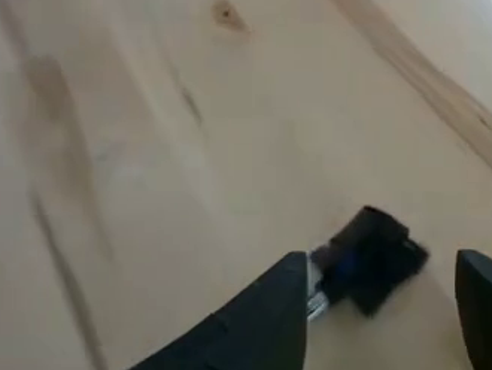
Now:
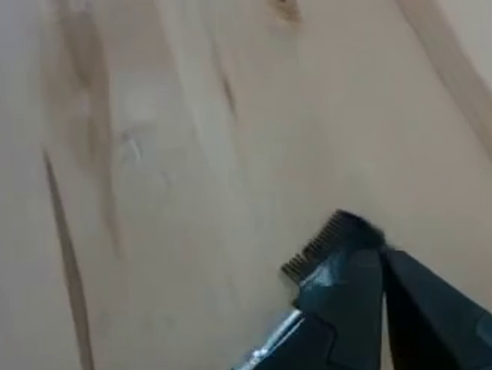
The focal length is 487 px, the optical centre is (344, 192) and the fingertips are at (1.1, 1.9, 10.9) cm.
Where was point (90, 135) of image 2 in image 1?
[68, 163]
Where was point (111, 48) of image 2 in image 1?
[76, 83]
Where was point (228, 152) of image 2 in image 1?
[201, 156]
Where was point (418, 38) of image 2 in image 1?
[355, 26]
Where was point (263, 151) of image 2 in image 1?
[233, 149]
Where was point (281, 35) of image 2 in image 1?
[231, 46]
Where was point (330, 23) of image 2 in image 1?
[274, 27]
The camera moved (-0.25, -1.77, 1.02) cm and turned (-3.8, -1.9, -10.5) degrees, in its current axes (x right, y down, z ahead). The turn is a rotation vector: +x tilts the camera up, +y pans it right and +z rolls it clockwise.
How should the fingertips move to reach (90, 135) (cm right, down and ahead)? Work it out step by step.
In image 1: (68, 163)
Lens distortion: small
Without the rotation = (68, 163) rotated by (3.8, 1.9, 10.5) degrees = (99, 83)
Disparity in y = 83 - 135 = -52 px
Pixels from centre = 83 - 192 = -109 px
Depth = (focal length × move down - pixels from centre × move ahead) / disparity = (487 × (-1.77) - (-109) × 1.02) / (-52) = (-861.99 - (-111.18)) / (-52) = -750.81 / (-52) = 14.4 cm
Right of the camera = (x - centre x) × depth / focal length = (90 - 344) × 14.4 / 487 = -7.5 cm
Down from the camera = (y - centre y) × depth / focal length = (135 - 192) × 14.4 / 487 = -1.7 cm
Offset = (right, down, depth) - fingertips = (-7.5, -1.7, 14.4) - (1.1, 1.9, 10.9) = (-8.6, -3.6, 3.5) cm
If I closed now, would that point be between the fingertips? no
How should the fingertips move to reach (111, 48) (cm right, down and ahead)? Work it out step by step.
In image 1: (76, 83)
Lens distortion: small
Without the rotation = (76, 83) rotated by (3.8, 1.9, 10.5) degrees = (119, 5)
Disparity in y = 5 - 48 = -43 px
Pixels from centre = 5 - 192 = -187 px
Depth = (focal length × move down - pixels from centre × move ahead) / disparity = (487 × (-1.77) - (-187) × 1.02) / (-43) = (-861.99 - (-190.74)) / (-43) = -671.25 / (-43) = 15.6 cm
Right of the camera = (x - centre x) × depth / focal length = (111 - 344) × 15.6 / 487 = -7.5 cm
Down from the camera = (y - centre y) × depth / focal length = (48 - 192) × 15.6 / 487 = -4.6 cm
Offset = (right, down, depth) - fingertips = (-7.5, -4.6, 15.6) - (1.1, 1.9, 10.9) = (-8.6, -6.5, 4.7) cm
If I closed now, would that point be between the fingertips? no
